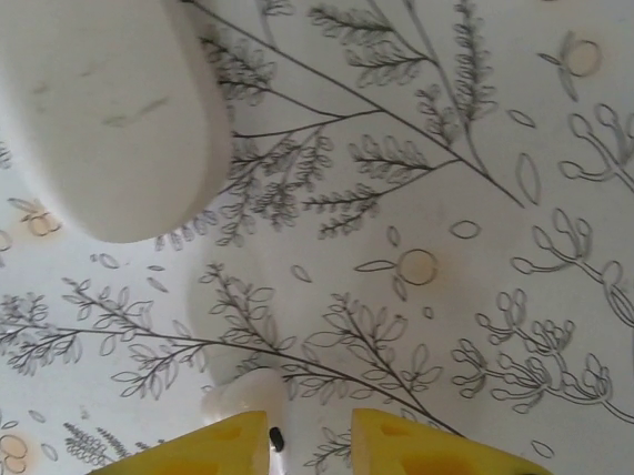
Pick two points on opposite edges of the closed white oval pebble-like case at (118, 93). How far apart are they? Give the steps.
Physical size ≈ 4.0 cm
Edge pixels: (5, 140), (204, 59)
Apparent size = sqrt((204 - 5)^2 + (140 - 59)^2) = 215 px
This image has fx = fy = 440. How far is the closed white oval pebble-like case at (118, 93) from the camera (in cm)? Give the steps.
Distance from the camera = focal length * physical size / apparent size = 440 * 4.0 / 215 = 8.2 cm
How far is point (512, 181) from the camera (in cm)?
9.6
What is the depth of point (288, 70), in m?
0.096
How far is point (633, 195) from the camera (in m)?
0.094
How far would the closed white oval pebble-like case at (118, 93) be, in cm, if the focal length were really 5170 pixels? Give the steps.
Distance from the camera = focal length * physical size / apparent size = 5170 * 4.0 / 215 = 96.2 cm
